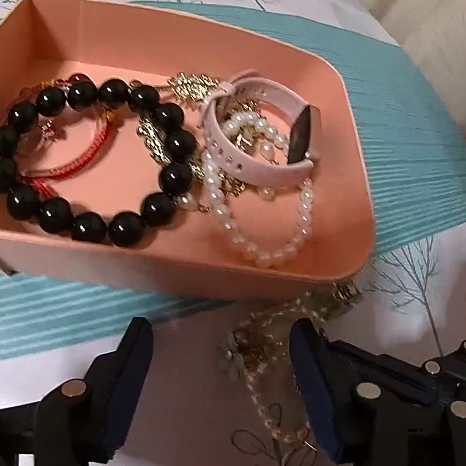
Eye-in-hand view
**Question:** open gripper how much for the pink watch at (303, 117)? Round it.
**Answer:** around 6 centimetres

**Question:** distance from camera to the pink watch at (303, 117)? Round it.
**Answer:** around 16 centimetres

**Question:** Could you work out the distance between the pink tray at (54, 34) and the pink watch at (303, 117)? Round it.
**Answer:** around 15 centimetres

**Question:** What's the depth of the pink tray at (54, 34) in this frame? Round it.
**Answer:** around 14 centimetres

